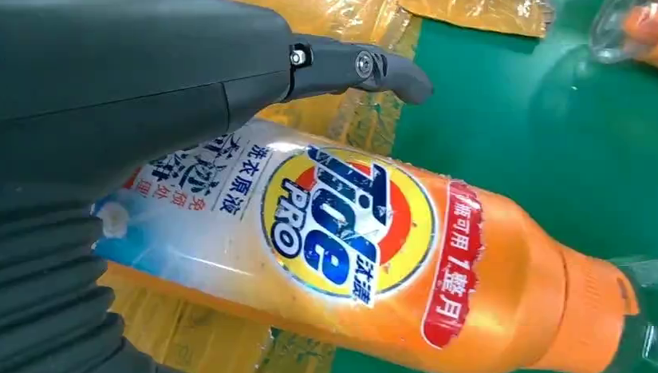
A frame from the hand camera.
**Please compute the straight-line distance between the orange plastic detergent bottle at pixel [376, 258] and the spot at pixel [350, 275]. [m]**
0.011 metres

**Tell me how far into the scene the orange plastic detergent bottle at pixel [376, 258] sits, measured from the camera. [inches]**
4.6 inches

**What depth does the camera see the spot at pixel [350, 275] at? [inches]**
4.6 inches

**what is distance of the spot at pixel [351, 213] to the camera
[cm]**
12.1 centimetres

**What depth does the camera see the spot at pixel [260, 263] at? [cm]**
12.1 centimetres

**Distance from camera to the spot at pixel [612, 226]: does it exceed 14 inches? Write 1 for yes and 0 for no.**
0

